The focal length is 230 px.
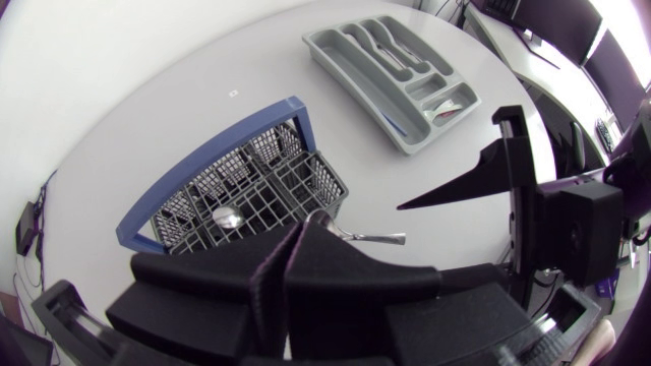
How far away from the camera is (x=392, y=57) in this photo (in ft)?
1.67

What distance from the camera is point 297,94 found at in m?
0.46

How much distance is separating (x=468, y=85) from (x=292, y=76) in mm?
417

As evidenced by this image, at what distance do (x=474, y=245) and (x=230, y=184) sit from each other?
0.41m

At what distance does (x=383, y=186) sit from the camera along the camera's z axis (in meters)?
0.38

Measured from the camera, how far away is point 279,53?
1.736 ft

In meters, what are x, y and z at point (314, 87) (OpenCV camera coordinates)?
(-0.003, -0.166, 0.472)

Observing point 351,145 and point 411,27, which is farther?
point 411,27

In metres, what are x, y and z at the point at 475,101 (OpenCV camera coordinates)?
(0.374, -0.152, 0.432)

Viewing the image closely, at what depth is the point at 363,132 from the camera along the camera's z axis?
42.1cm

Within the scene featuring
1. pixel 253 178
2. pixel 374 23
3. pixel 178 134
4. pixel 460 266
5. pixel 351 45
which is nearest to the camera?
pixel 253 178

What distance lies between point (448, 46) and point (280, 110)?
67.4 centimetres

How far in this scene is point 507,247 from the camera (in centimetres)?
31.5

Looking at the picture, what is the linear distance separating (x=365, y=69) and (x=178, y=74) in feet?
1.60

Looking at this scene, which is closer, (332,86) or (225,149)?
(225,149)

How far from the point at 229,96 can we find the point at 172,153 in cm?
17.5

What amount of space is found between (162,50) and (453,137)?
2.548 feet

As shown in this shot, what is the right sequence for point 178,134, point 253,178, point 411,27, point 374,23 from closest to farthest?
point 253,178, point 178,134, point 374,23, point 411,27

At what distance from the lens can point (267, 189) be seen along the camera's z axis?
0.25m

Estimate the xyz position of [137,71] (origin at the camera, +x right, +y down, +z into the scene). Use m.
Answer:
(-0.515, -0.272, 0.478)

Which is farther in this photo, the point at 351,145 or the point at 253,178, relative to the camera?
the point at 351,145

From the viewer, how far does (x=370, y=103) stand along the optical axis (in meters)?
0.39

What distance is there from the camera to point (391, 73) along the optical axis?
484 mm
